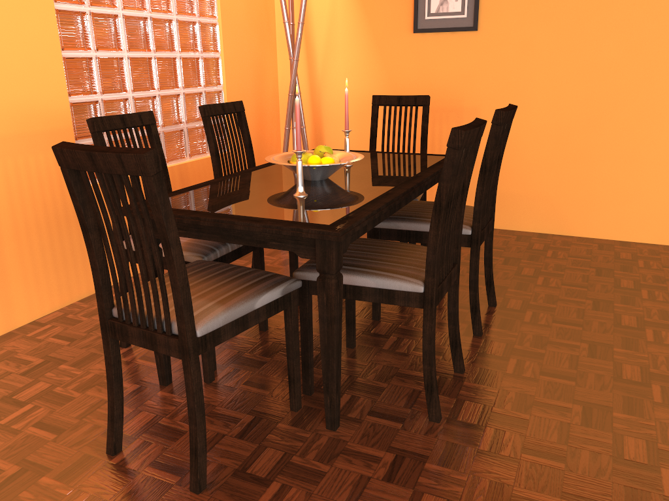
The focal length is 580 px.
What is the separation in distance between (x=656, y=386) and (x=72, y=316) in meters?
2.11

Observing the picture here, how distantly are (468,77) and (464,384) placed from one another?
2.05m

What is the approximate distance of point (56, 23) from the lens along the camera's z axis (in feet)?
7.32

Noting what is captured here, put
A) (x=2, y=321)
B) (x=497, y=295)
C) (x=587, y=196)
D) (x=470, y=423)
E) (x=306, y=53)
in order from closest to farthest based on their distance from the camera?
(x=470, y=423), (x=2, y=321), (x=497, y=295), (x=587, y=196), (x=306, y=53)

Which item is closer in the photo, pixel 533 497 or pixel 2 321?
pixel 533 497

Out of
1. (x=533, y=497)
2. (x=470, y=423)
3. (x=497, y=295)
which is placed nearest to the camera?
(x=533, y=497)

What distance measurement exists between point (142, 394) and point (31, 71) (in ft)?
4.26

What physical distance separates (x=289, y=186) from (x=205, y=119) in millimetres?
701

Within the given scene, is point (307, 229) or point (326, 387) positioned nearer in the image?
point (307, 229)

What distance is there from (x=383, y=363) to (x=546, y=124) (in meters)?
1.91

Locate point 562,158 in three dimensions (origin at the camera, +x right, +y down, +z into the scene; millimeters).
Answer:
(1250, -503, 3173)

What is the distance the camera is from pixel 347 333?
6.60ft

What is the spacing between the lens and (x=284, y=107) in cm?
380

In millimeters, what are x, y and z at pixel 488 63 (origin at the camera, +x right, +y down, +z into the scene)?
(848, -1032, 3193)

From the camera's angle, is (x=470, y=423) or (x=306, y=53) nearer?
(x=470, y=423)

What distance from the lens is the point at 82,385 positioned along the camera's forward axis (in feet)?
5.96

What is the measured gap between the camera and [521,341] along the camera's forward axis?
205cm

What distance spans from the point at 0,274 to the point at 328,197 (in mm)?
1321

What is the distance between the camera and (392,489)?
1.35 m

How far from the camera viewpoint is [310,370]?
1715 mm

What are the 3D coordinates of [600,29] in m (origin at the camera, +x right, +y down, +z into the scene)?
(1.34, -1.12, 2.92)

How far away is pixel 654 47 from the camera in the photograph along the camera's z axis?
2850 millimetres

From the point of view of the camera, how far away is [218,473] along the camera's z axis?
1415 mm
